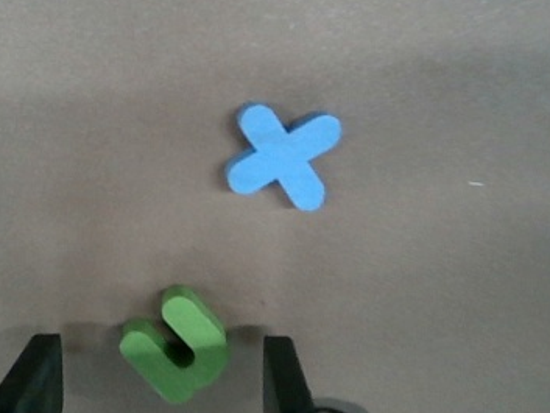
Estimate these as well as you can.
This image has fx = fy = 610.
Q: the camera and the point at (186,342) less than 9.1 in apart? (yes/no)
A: Yes.
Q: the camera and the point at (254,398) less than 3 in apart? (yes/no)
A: No.
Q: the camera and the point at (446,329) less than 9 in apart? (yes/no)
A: Yes.
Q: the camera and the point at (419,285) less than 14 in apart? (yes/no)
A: Yes.
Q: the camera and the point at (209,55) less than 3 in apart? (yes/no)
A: No.
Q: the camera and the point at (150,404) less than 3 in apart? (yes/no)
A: No.
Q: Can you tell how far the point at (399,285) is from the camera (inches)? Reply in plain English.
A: 6.5 in, roughly.
